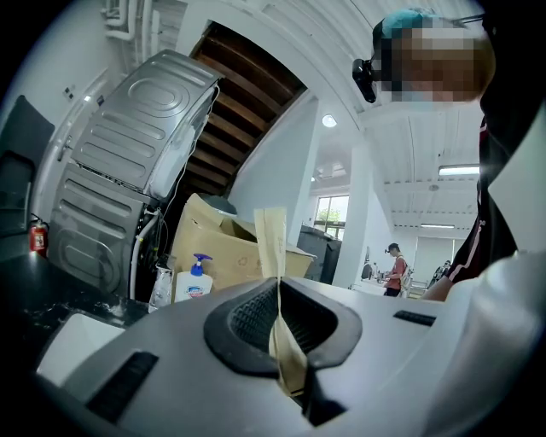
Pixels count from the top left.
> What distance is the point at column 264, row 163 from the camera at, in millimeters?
~1512 mm
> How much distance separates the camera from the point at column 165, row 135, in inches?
~16.7 in
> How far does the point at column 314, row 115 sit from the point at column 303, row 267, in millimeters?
~1342 mm
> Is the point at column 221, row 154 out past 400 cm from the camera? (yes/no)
no
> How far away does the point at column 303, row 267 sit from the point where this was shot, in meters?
~0.565 m
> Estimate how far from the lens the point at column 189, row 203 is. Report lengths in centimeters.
~68.4 cm
